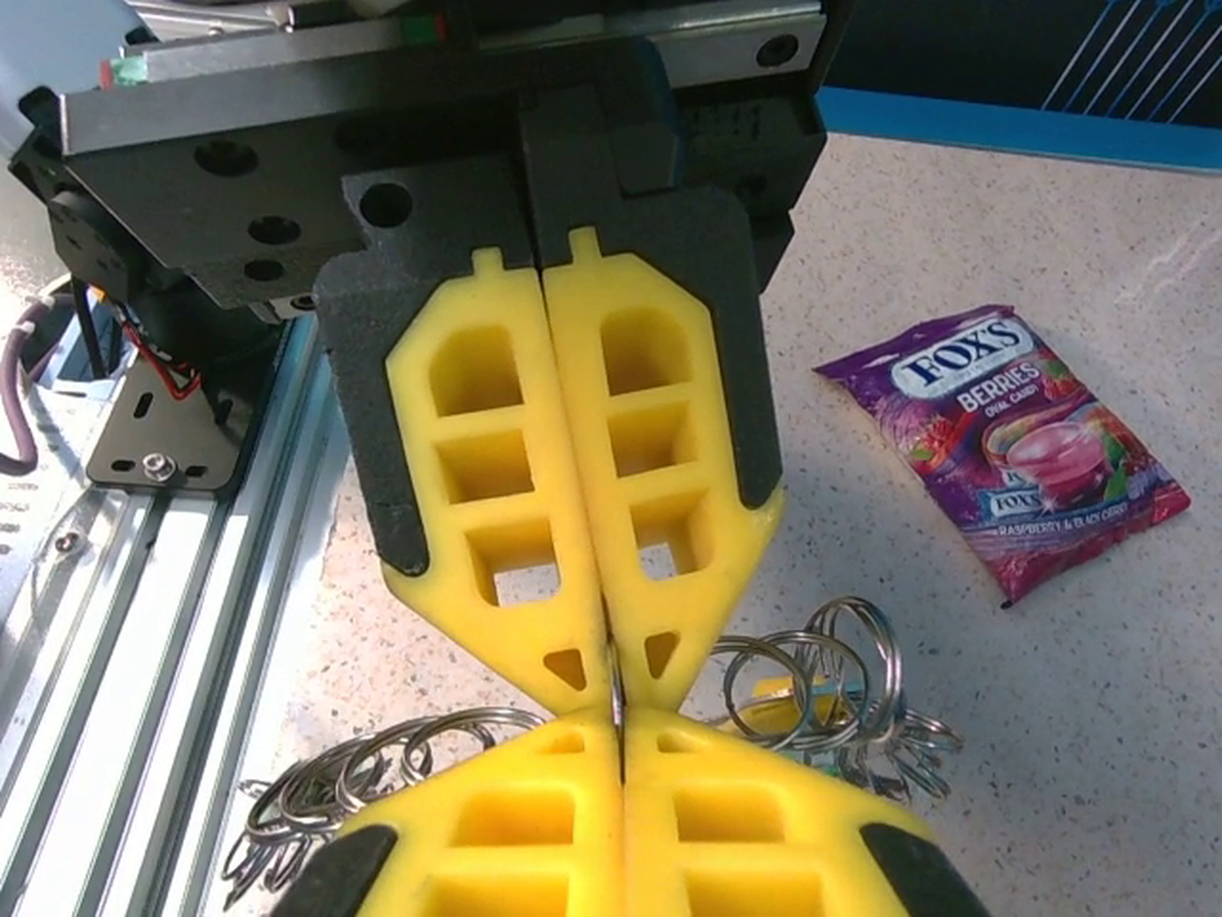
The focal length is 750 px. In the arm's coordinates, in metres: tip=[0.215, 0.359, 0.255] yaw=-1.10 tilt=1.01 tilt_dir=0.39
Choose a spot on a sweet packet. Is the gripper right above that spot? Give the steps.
Sweet packet: pixel (1037, 472)
Spot straight below the gripper: (549, 864)
Offset right in the image ≈ 0.243 m
Offset up in the image ≈ 0.177 m
Image right, in the arm's axes = (cos(yaw), sin(yaw)) = (cos(-1.10), sin(-1.10)) = (0.454, -0.891)
Image up, in the arm's axes = (-sin(yaw), cos(yaw)) = (0.891, 0.454)
Move = offset right × image right + offset up × image up = 0.243 × (0.454, -0.891) + 0.177 × (0.891, 0.454) = (0.268, -0.136) m
Target = tip + move = (0.215, 0.359) + (0.268, -0.136) = (0.483, 0.223) m
Distance to move = √(0.268² + (-0.136)²) = 0.301 m
Lined up (within 0.02 m)? 0.301 ≥ 0.02, so no
